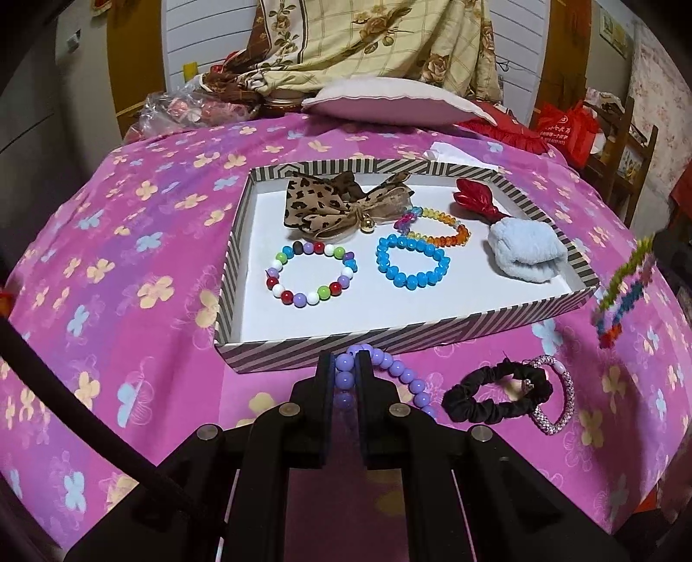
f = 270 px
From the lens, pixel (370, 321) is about eighteen centimetres away.
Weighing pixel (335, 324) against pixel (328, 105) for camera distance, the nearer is pixel (335, 324).
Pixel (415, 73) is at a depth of seventy centimetres.
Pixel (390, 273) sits twenty centimetres from the camera.
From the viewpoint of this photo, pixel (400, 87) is forty-two centimetres away.
